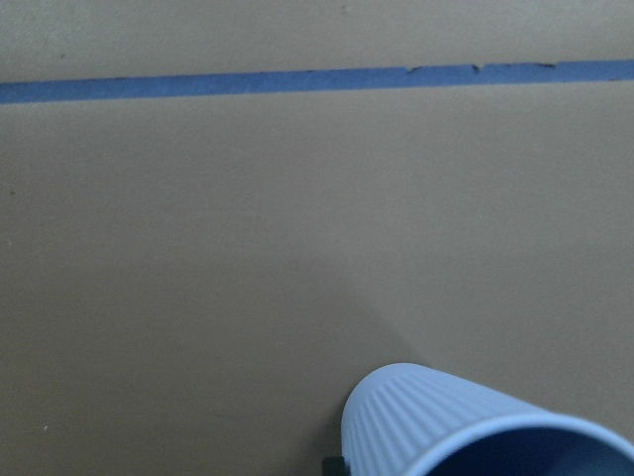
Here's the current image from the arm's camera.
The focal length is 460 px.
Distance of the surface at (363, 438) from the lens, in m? 0.186 m
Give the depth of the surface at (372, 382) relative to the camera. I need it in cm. 20.6 cm
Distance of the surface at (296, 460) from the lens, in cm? 21.0 cm
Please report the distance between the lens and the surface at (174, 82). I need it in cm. 21.6 cm
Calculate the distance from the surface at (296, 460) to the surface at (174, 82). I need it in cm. 18.4 cm
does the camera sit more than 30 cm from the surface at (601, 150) no
